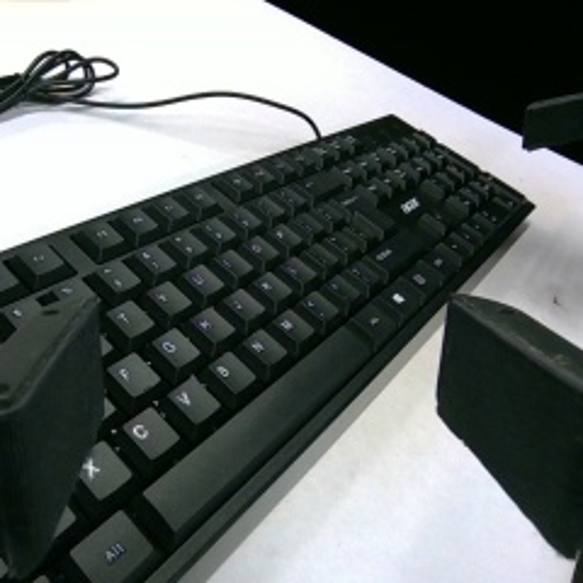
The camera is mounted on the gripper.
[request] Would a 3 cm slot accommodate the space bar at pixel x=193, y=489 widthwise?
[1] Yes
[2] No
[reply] 1
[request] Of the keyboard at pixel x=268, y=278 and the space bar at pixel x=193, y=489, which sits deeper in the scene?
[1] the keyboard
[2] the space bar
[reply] 1
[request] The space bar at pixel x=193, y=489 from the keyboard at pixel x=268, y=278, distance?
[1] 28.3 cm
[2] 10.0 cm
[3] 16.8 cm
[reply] 2
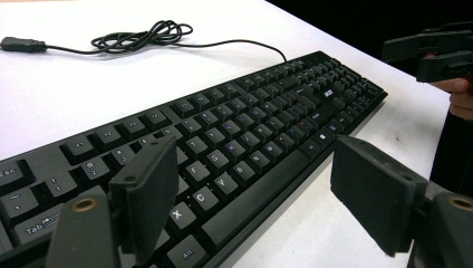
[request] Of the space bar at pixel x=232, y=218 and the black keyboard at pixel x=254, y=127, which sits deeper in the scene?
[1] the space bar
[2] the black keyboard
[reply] 2
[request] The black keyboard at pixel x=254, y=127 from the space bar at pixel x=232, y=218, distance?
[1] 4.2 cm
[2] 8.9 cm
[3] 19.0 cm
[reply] 2
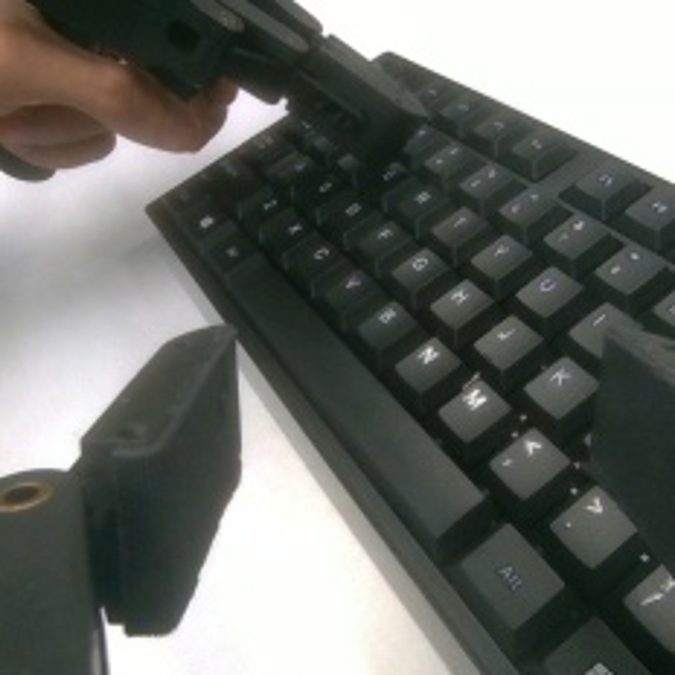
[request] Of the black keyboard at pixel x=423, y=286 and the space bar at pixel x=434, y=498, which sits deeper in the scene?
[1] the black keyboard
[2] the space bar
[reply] 1
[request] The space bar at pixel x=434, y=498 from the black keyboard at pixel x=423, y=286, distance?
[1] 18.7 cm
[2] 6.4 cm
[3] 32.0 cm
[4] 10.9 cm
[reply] 2
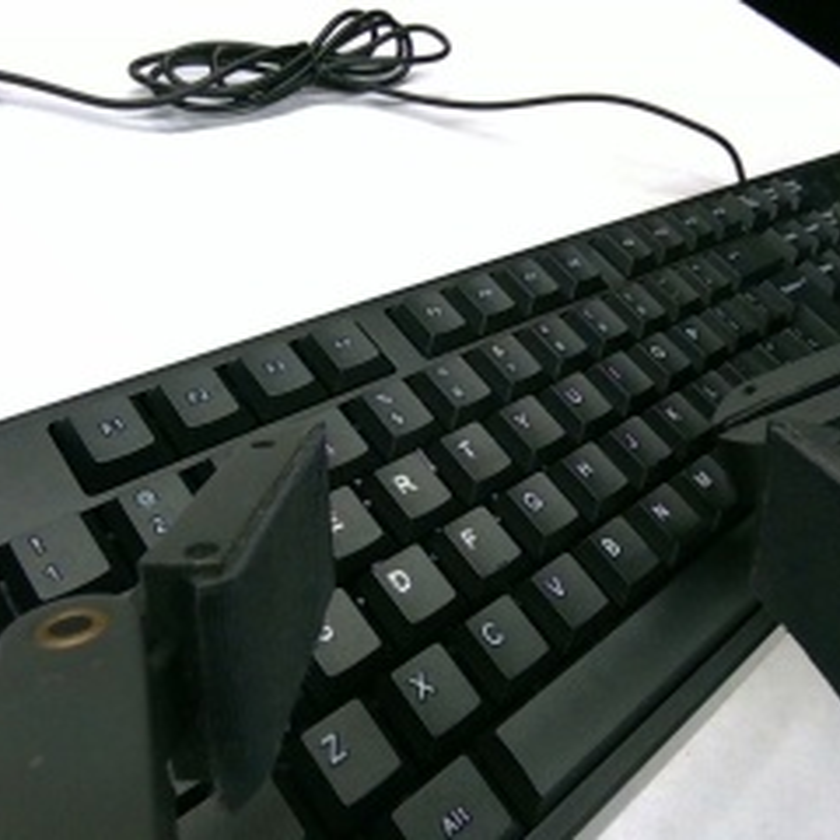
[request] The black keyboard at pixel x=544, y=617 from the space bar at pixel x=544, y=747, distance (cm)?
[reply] 2.7 cm
